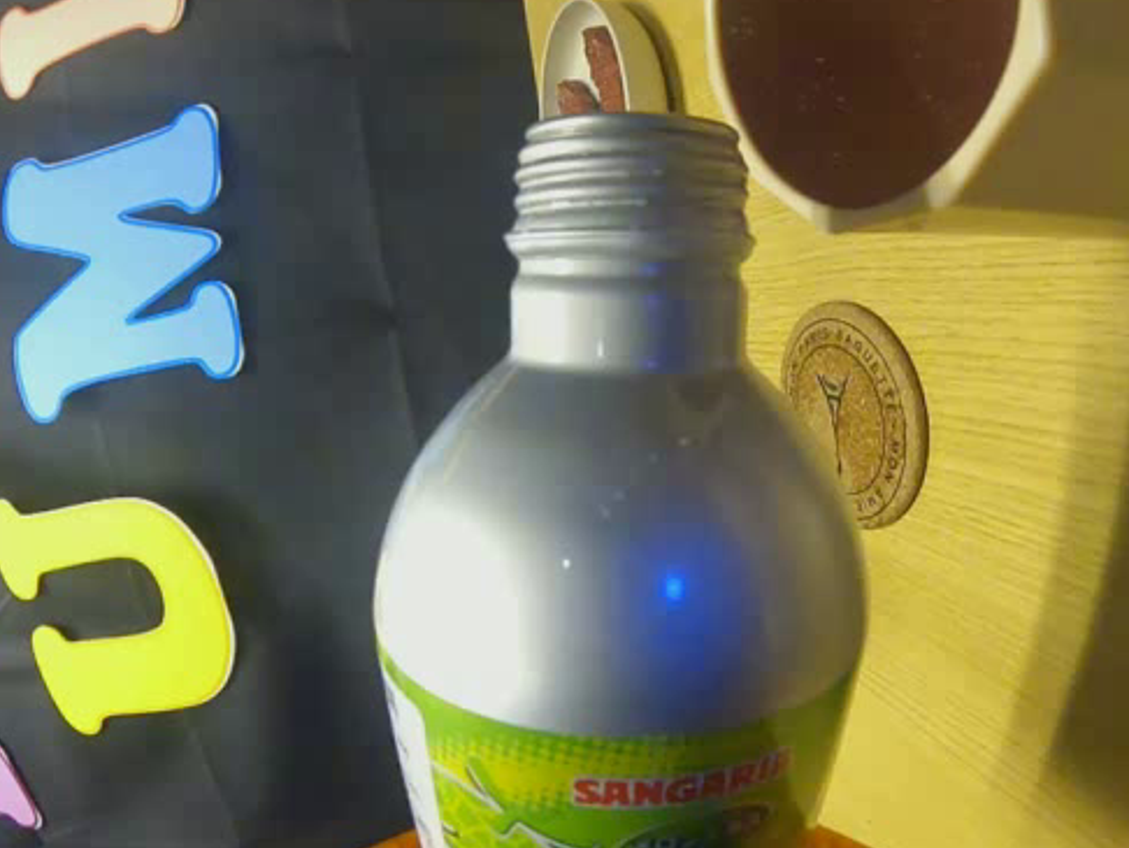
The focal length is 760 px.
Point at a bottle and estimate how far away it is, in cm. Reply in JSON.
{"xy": [619, 565], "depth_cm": 7.7}
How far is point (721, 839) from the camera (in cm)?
9.0
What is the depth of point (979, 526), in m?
0.238
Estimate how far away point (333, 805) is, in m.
0.834
